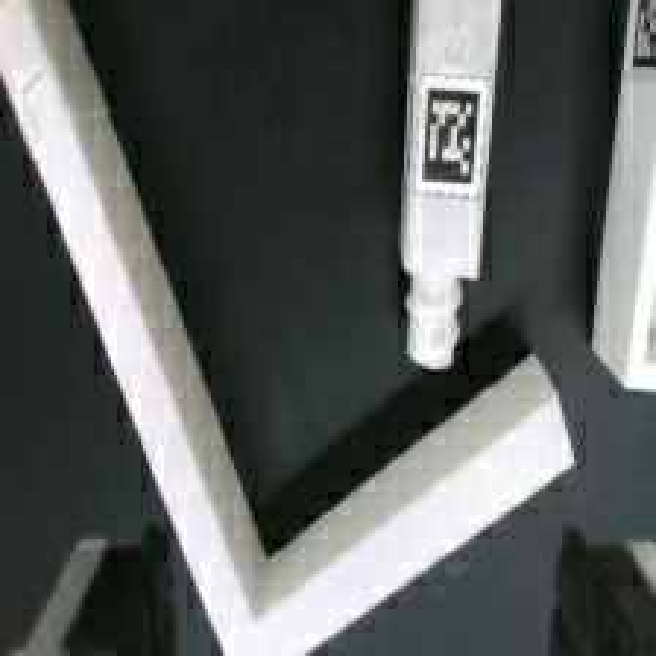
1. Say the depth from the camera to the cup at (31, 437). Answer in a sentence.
I don't see any cup in this image.
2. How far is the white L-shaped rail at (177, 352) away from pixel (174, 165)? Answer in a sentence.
The white L-shaped rail at (177, 352) and pixel (174, 165) are 5.0 cm apart.
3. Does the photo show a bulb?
No
